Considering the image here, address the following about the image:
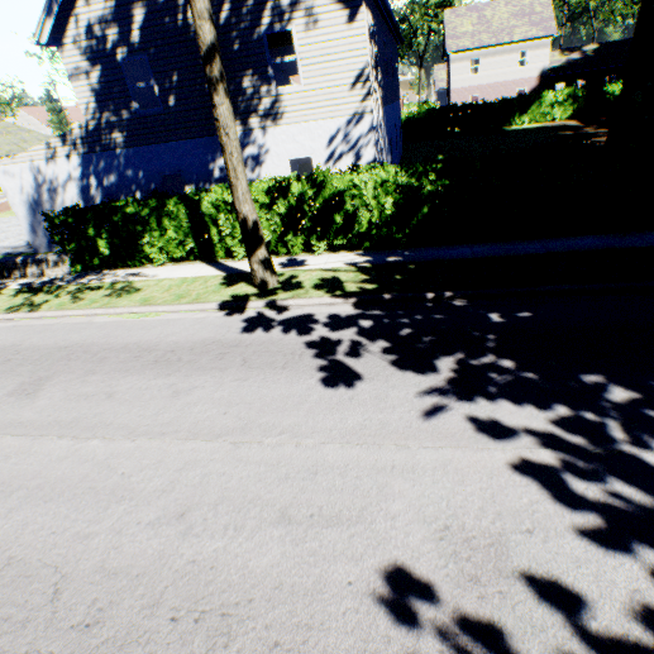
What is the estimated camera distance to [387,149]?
60.4 ft

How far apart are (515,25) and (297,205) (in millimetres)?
48124

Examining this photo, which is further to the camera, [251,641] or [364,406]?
[364,406]

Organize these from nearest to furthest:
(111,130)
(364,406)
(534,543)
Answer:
(534,543), (364,406), (111,130)

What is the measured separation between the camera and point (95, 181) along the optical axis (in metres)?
16.2

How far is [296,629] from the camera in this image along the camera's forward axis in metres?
3.52

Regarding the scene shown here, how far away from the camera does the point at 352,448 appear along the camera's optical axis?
5.30 metres

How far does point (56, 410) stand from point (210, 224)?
24.1 ft

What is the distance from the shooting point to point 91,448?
6.15 metres

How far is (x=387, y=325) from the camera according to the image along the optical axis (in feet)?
26.5

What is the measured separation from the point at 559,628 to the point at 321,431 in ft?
11.0

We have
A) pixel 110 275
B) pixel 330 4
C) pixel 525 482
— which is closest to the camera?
pixel 525 482

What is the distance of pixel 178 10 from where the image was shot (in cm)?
1288

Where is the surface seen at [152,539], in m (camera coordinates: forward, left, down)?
(4.57, 1.97, 2.41)

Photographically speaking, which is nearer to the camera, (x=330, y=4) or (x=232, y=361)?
(x=232, y=361)

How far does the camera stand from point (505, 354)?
6620 millimetres

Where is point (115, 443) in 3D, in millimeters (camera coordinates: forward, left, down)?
(6165, 3168, 1768)

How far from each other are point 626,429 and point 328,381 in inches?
164

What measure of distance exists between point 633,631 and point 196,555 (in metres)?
4.05

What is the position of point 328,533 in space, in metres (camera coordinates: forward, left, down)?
(4.28, -0.02, 2.23)

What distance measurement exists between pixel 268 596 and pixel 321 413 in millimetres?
2618

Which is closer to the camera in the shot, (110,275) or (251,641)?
(251,641)

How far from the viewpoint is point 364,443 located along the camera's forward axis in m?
5.35
